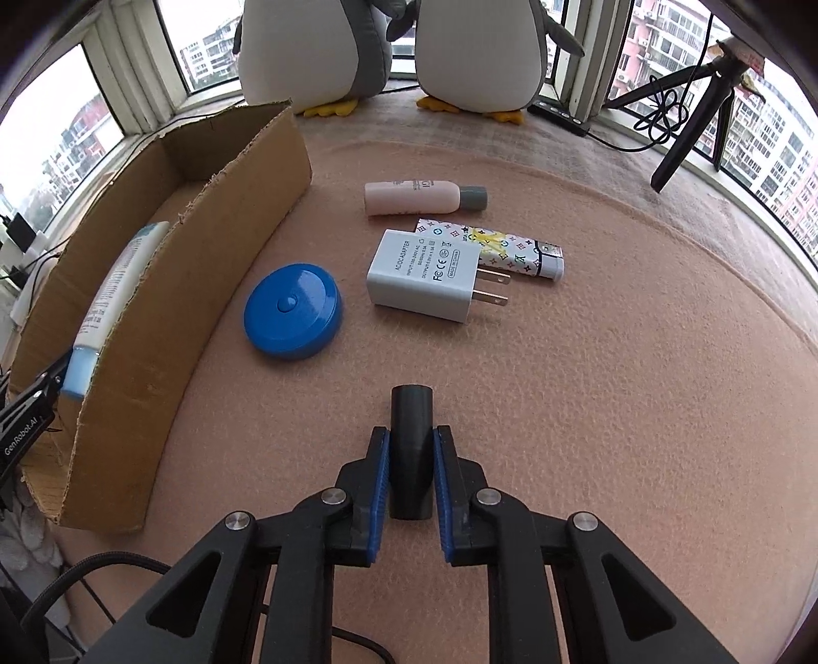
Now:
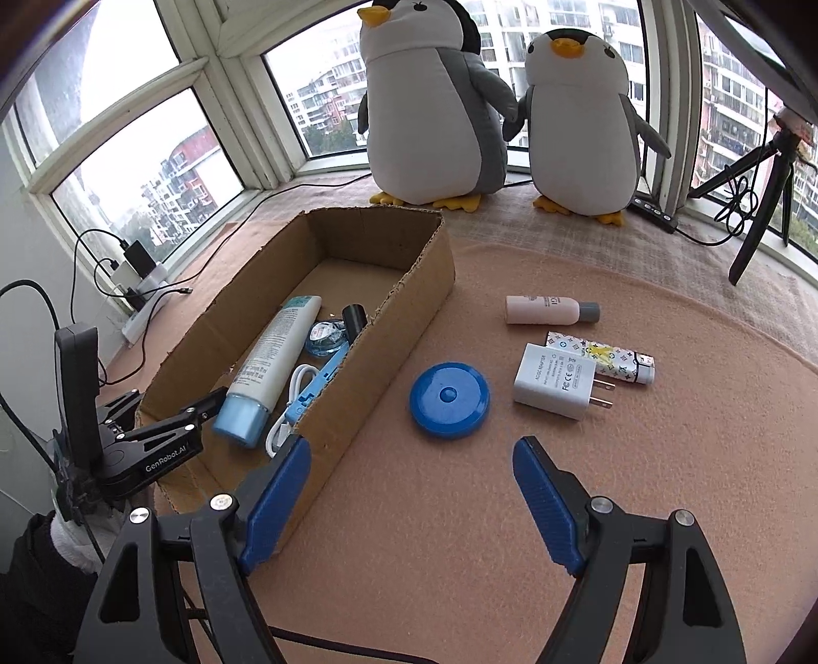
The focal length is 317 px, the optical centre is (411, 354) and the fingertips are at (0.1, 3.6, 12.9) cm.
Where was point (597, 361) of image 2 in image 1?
[485, 249]
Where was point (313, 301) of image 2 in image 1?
[159, 227]
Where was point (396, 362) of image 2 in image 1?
[234, 275]
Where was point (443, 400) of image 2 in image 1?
[281, 311]
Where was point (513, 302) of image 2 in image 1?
[373, 188]
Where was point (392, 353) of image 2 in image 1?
[224, 263]
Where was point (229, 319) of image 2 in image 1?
[83, 268]
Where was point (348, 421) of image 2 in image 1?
[175, 352]
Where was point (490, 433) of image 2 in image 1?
[344, 348]
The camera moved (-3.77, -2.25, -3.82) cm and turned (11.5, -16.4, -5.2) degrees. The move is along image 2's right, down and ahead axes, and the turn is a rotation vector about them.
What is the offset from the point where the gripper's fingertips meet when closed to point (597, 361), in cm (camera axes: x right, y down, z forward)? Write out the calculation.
Match in image 1: (485, 249)
Lens distortion: too large to triangulate
Estimated depth: about 17.9 cm
Right of the camera: about 12.1 cm
Down from the camera: about 0.5 cm
Offset = (right, down, depth) - fingertips = (12.1, 0.5, 17.9) - (0.1, 3.6, 12.9) = (12.0, -3.1, 5.0) cm
Between the fingers? no
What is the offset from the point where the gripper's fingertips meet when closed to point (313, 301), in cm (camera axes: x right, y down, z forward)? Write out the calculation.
Match in image 1: (159, 227)
Lens distortion: too large to triangulate
Estimated depth: about 26.2 cm
Right of the camera: about -8.4 cm
Down from the camera: about -4.6 cm
Offset = (right, down, depth) - fingertips = (-8.4, -4.6, 26.2) - (0.1, 3.6, 12.9) = (-8.5, -8.2, 13.3) cm
Between the fingers? no
